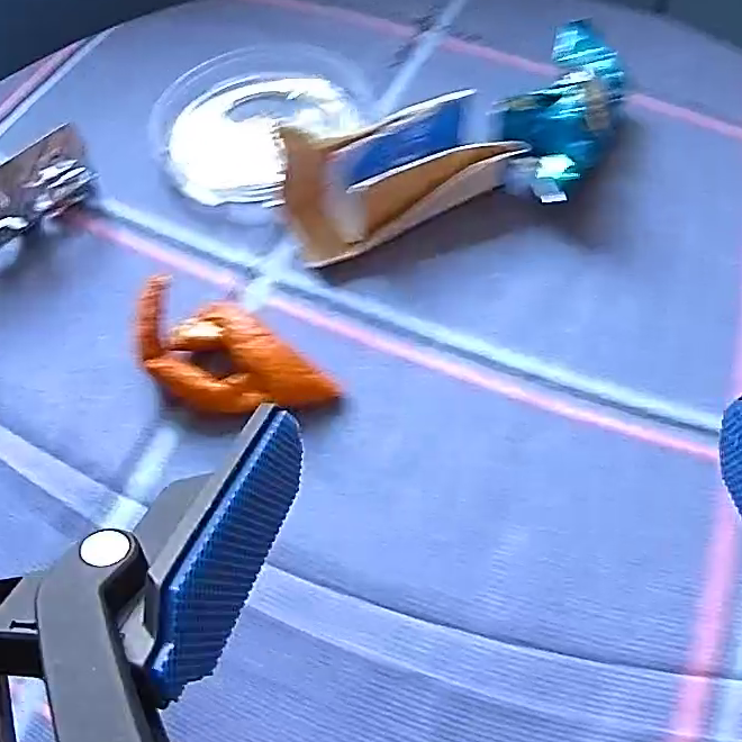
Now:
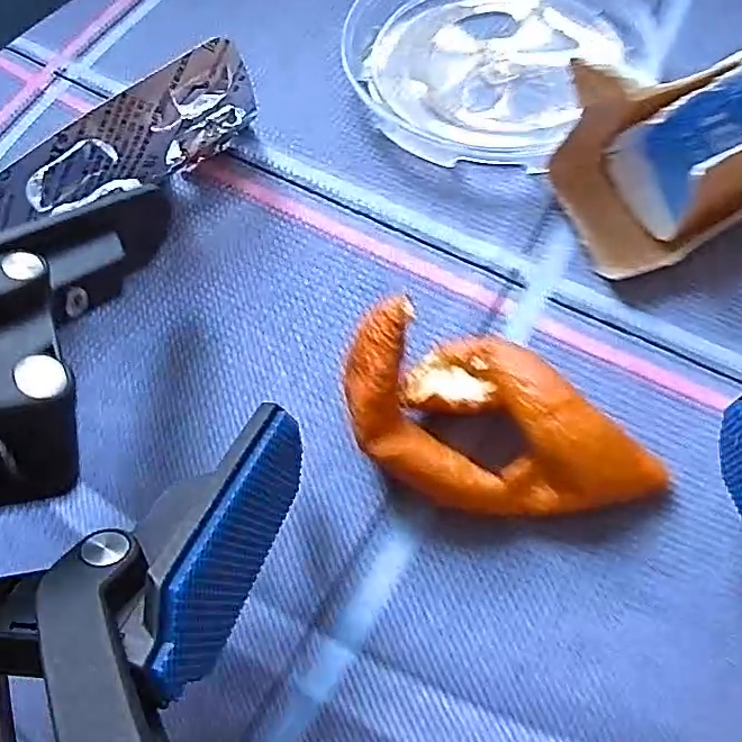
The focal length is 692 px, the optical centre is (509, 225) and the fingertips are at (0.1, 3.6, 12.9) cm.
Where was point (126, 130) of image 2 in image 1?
[9, 187]
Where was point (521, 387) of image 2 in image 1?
[235, 326]
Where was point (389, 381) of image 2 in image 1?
[152, 322]
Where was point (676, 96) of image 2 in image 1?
[348, 141]
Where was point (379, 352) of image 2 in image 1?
[146, 305]
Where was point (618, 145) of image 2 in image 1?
[317, 179]
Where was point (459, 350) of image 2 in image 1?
[204, 310]
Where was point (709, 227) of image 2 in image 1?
[381, 229]
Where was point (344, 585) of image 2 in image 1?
[132, 461]
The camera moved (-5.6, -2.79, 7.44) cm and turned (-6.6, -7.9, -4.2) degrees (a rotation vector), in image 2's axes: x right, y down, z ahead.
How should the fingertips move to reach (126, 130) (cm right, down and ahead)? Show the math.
In image 1: (9, 187)
Lens distortion: too large to triangulate
Depth by eye ≈ 13.8 cm
Right of the camera ≈ -8.7 cm
Down from the camera ≈ -2.1 cm
From the fingertips = (right, down, depth) - fingertips = (-8.7, -2.1, 13.8) - (0.1, 3.6, 12.9) = (-8.8, -5.7, 0.9) cm
Between the fingers? no
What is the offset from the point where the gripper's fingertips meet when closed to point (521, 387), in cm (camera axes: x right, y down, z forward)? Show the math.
In image 1: (235, 326)
Lens distortion: too large to triangulate
Depth by eye ≈ 12.4 cm
Right of the camera = (x - centre x) * depth / focal length = (521 - 509) * 12.4 / 692 = 0.2 cm
Down from the camera = (y - centre y) * depth / focal length = (387 - 225) * 12.4 / 692 = 2.9 cm
From the fingertips = (right, down, depth) - fingertips = (0.2, 2.9, 12.4) - (0.1, 3.6, 12.9) = (0.1, -0.7, -0.5) cm
Between the fingers? yes
